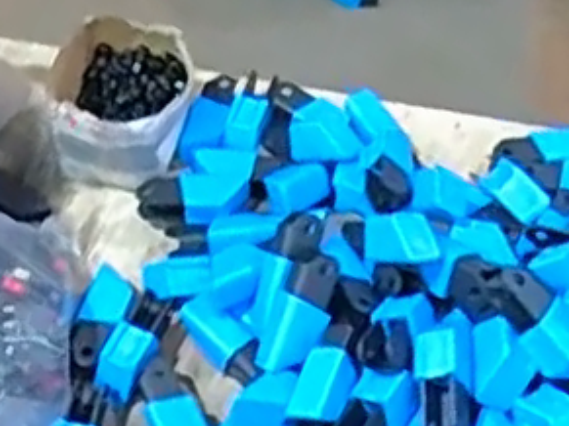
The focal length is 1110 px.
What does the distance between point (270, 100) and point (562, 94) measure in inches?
48.65

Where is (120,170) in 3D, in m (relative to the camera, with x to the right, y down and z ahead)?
(-0.131, -0.034, 0.880)

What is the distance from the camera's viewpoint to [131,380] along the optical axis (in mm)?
767

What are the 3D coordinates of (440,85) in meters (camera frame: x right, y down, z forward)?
(0.278, -0.228, 2.015)

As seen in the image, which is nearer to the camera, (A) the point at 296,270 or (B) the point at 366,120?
(A) the point at 296,270

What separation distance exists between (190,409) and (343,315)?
0.402ft

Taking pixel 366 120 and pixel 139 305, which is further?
pixel 366 120

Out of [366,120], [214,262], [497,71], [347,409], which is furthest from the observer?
[497,71]

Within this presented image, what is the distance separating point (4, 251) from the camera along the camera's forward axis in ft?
2.59

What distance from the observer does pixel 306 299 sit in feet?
2.45

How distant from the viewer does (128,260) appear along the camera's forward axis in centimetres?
85.9

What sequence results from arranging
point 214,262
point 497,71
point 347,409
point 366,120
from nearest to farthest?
point 347,409, point 214,262, point 366,120, point 497,71

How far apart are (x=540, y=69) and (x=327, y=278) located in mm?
1460

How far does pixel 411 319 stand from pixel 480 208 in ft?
0.46

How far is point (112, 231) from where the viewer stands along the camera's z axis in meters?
0.87

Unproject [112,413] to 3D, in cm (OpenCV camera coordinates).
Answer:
(-11.9, 13.9, 76.4)

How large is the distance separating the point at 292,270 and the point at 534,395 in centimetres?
17.5

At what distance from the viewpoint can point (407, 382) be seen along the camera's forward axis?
71.5 centimetres

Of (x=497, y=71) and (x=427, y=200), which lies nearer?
(x=427, y=200)

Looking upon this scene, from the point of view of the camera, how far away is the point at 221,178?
0.88m

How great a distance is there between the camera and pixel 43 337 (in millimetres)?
753

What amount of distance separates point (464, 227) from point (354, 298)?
10.9 centimetres

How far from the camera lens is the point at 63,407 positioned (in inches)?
28.92
